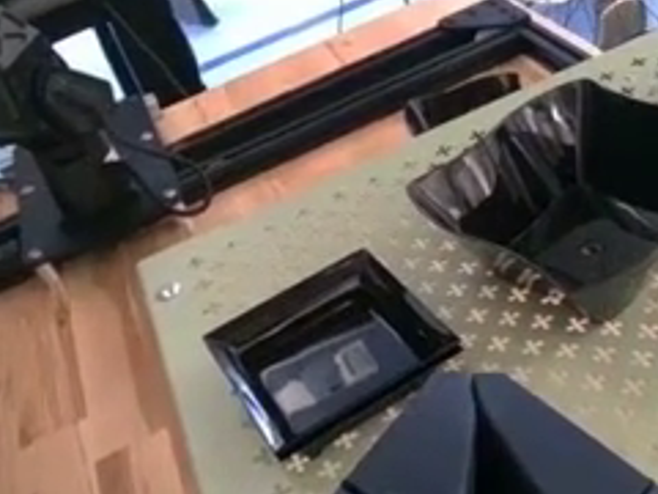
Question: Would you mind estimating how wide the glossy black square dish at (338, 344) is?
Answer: 2.5in

